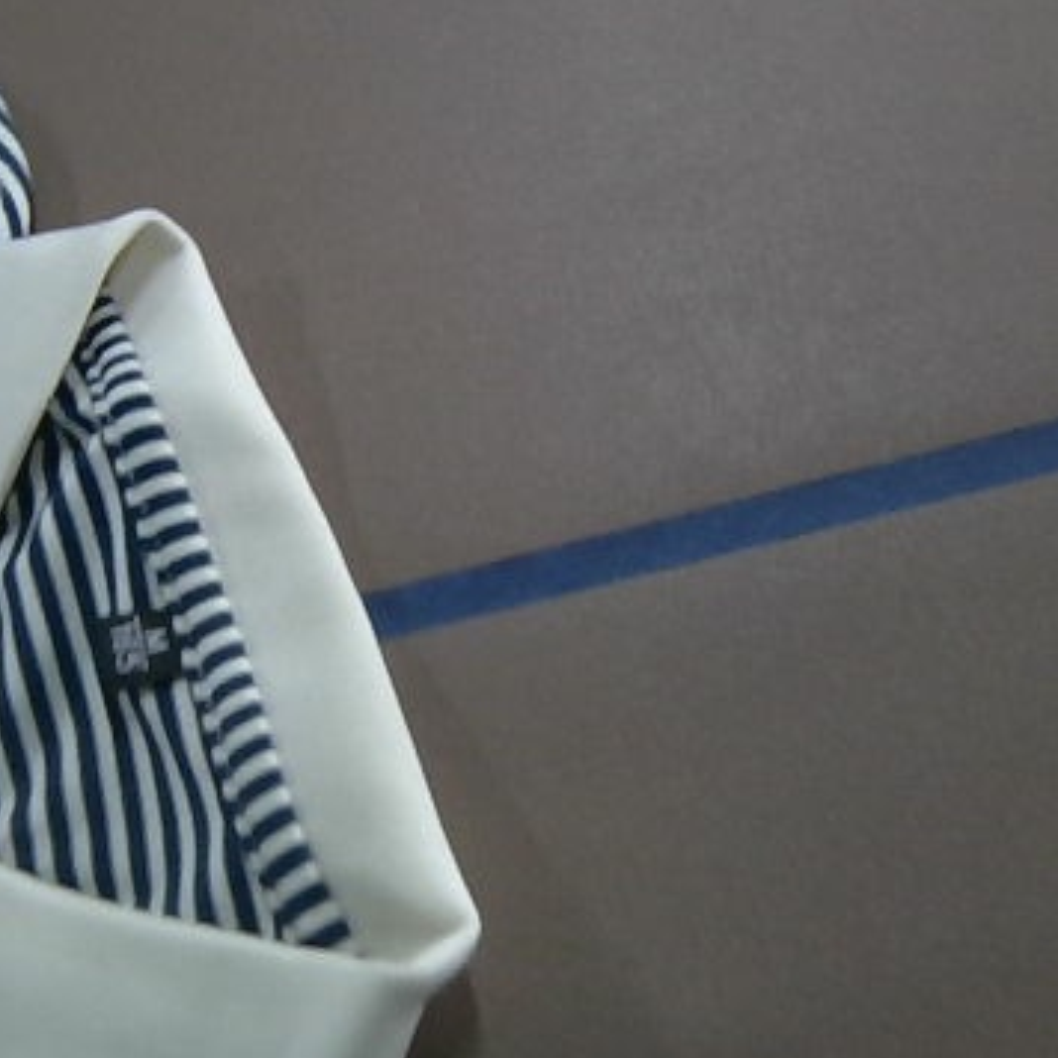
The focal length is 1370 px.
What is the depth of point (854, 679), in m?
0.230
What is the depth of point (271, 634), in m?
0.237
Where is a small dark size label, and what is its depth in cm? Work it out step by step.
Position in the image: (135, 643)
Endpoints: (101, 658), (174, 642)
Apparent size = sqrt((174 - 101)**2 + (658 - 642)**2) = 75 px
True size ~ 1.3 cm
Distance from the camera = focal length * true size / apparent size = 1370 * 1.3 / 75 = 23.7 cm
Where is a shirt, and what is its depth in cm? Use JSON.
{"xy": [16, 884], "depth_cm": 21.9}
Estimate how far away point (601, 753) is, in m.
0.229
